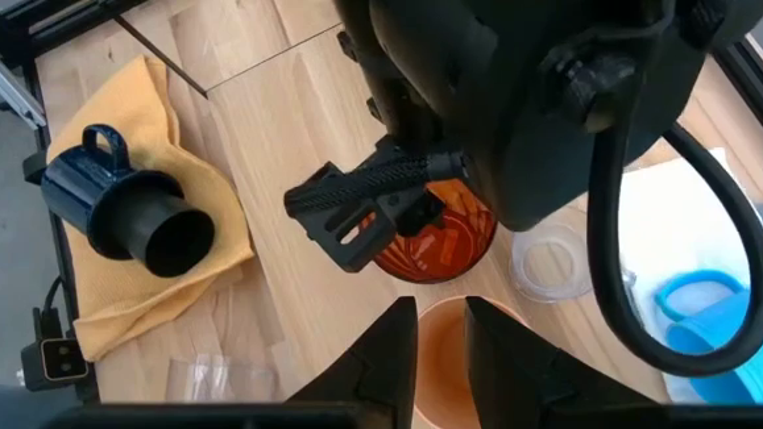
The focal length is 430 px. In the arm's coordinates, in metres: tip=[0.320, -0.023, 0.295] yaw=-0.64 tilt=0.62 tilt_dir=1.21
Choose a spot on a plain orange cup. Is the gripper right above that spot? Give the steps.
Plain orange cup: at (448, 362)
Where the gripper would land: (479, 334)
Error right in the image ~ -0.013 m
Error up in the image ~ -0.019 m
Image right, in the arm's axes = (cos(yaw), sin(yaw)) = (cos(-0.64), sin(-0.64)) = (0.802, -0.597)
Image up, in the arm's axes = (-sin(yaw), cos(yaw)) = (0.597, 0.802)
Move = error right * image right + error up * image up = -0.013 * (0.802, -0.597) + (-0.019) * (0.597, 0.802) = (-0.022, -0.007) m
Goal = tip + move = (0.320, -0.023) + (-0.022, -0.007) = (0.298, -0.030) m
Distance to move = sqrt((-0.022)**2 + (-0.007)**2) = 0.023 m
Lined up (within 0.02 m)? 0.023 >= 0.02, so no
